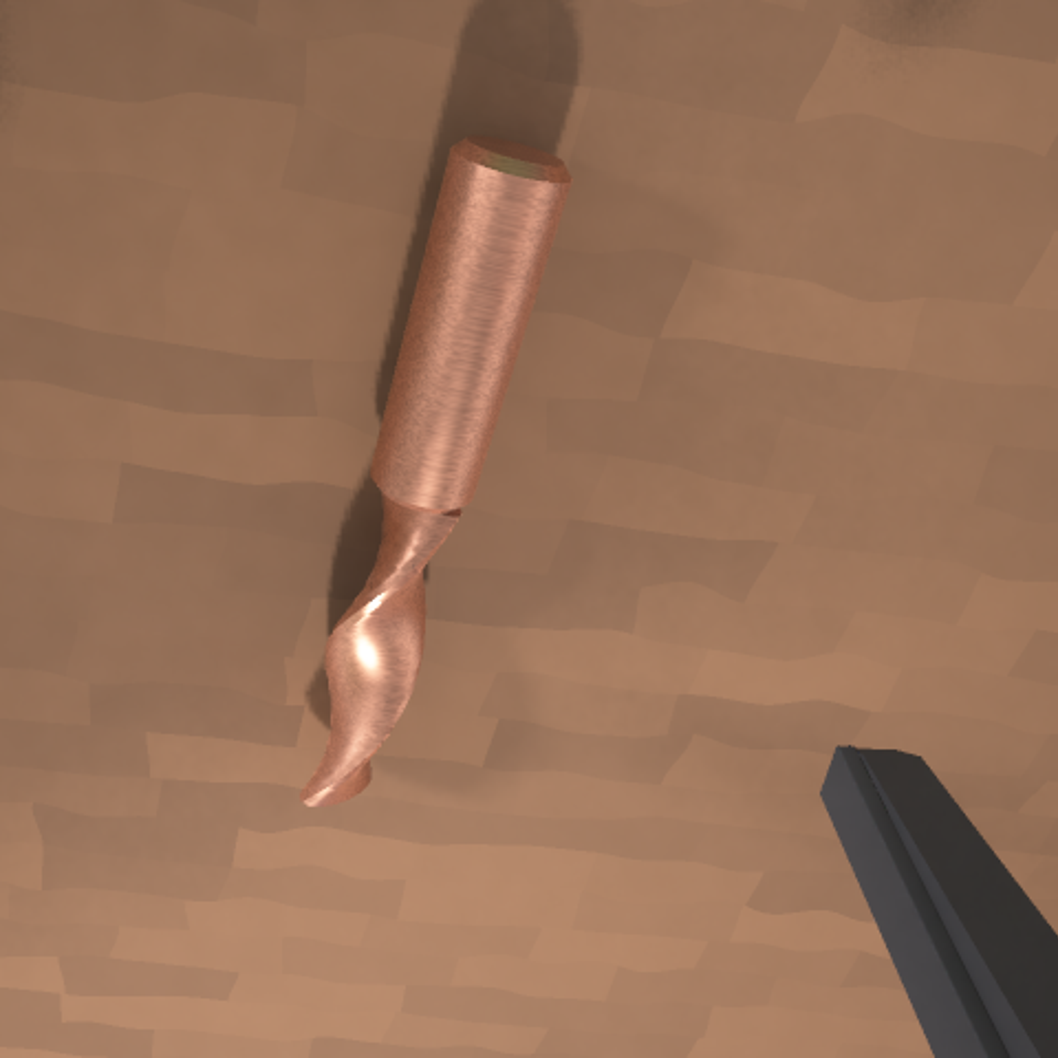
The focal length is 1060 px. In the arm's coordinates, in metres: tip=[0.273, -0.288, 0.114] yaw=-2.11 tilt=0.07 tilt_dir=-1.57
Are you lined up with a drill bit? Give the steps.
Drill bit: at (437, 428)
Going straight down, the gripper lands at: (374, 518)
Offset right in the image ≈ 0.006 m
Offset up in the image ≈ 0.019 m
Image right, in the arm's axes = (cos(yaw), sin(yaw)) = (cos(-2.11), sin(-2.11)) = (-0.513, -0.858)
Image up, in the arm's axes = (-sin(yaw), cos(yaw)) = (0.858, -0.513)
Move = offset right × image right + offset up × image up = 0.006 × (-0.513, -0.858) + 0.019 × (0.858, -0.513) = (0.013, -0.015) m
Goal = tip + move = (0.273, -0.288) + (0.013, -0.015) = (0.286, -0.303) m
Distance to move = √(0.013² + (-0.015)²) = 0.01985 m
Lined up (within 0.02 m)? 0.01985 < 0.02, so yes
